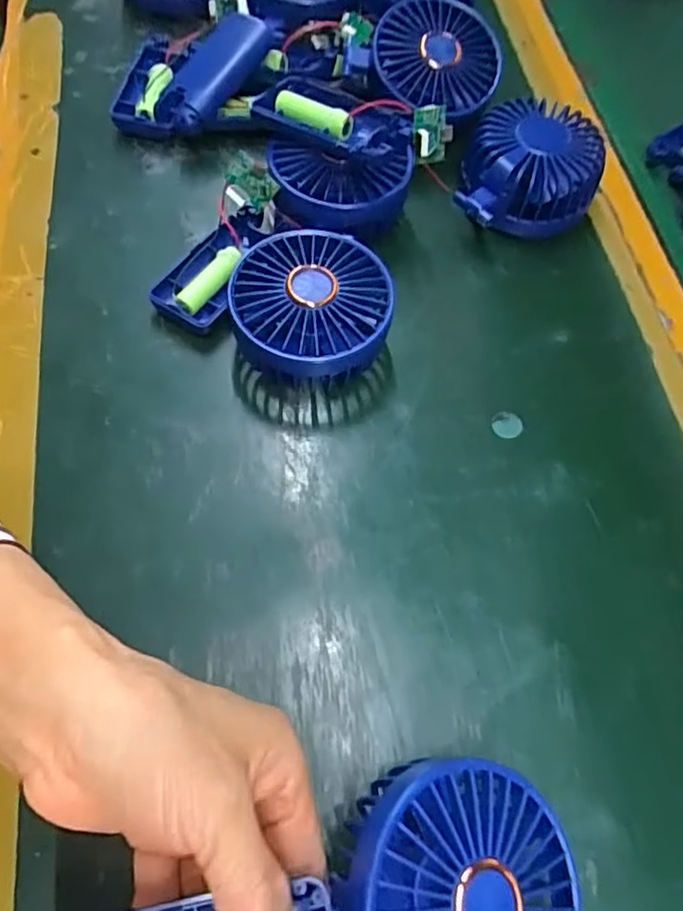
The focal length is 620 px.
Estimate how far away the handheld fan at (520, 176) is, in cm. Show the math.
Endpoints: (554, 103), (511, 237)
True size ≈ 9.0 cm
Size in pixels = √((554 - 511)² + (237 - 103)²) = 141 px
Depth = focal length × true size / size in pixels = 620 × 9.0 / 141 = 39.6 cm
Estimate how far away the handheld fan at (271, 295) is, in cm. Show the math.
Endpoints: (171, 304), (395, 304)
True size ≈ 12.7 cm
Size in pixels = 395 - 171 = 224 px
Depth = focal length × true size / size in pixels = 620 × 12.7 / 224 = 35.2 cm
